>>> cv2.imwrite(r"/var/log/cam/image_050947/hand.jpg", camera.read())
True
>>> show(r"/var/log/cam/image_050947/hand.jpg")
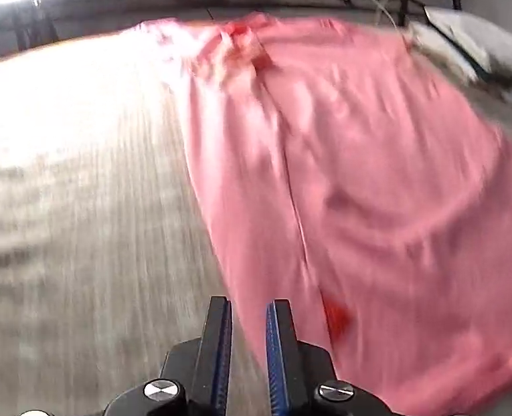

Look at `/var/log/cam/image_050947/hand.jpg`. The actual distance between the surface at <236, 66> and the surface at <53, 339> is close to 0.35 meters.
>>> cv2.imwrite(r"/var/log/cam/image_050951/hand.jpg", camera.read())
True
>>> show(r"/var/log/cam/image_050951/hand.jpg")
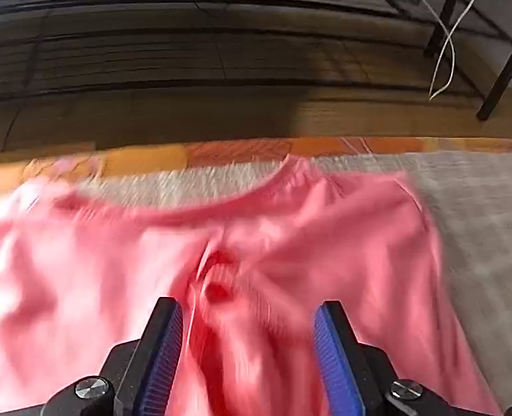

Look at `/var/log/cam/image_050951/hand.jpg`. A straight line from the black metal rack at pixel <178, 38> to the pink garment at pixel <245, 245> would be 0.90 meters long.
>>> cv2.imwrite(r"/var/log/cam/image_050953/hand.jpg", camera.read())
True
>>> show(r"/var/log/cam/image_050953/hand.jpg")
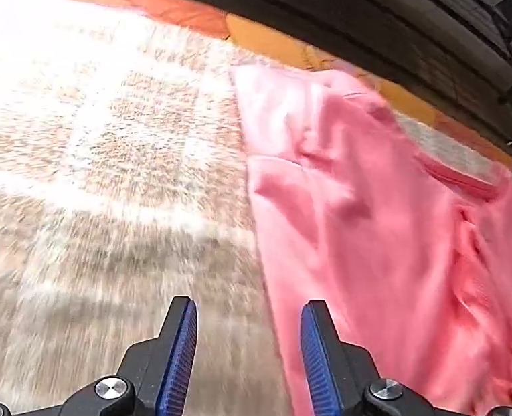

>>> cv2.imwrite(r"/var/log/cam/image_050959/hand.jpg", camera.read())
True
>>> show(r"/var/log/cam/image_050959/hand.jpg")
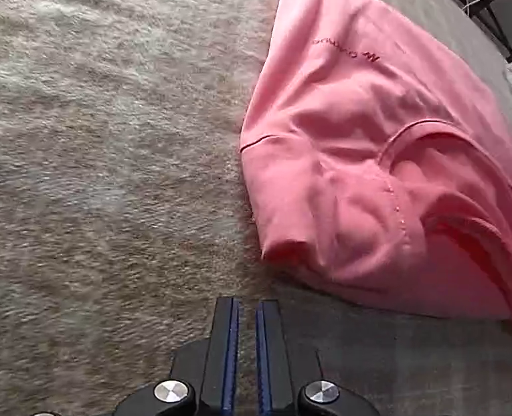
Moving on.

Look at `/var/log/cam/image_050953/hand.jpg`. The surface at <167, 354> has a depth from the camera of 0.09 meters.
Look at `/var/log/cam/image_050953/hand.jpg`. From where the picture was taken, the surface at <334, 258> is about 0.16 meters away.
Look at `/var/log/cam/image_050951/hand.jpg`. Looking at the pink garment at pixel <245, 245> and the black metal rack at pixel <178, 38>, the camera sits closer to the pink garment.
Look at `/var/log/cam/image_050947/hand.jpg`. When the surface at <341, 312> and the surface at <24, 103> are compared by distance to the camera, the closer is the surface at <341, 312>.
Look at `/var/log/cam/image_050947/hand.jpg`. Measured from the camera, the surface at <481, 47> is 0.50 meters away.
